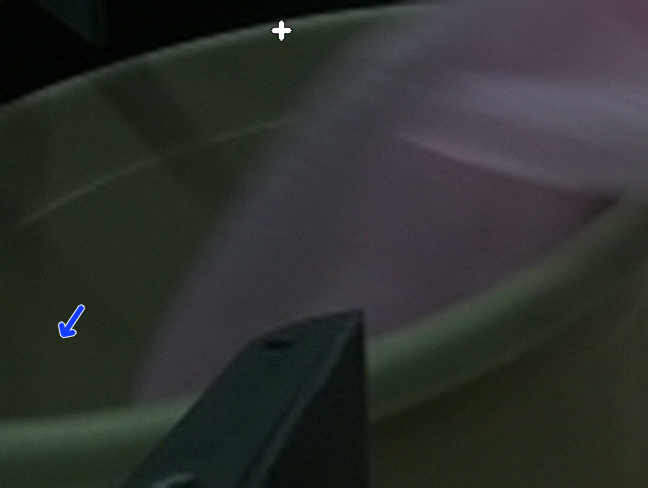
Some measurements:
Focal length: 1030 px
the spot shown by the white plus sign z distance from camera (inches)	13.6
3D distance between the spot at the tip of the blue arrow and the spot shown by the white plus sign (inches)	4.5
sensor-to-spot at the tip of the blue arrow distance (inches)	13.0
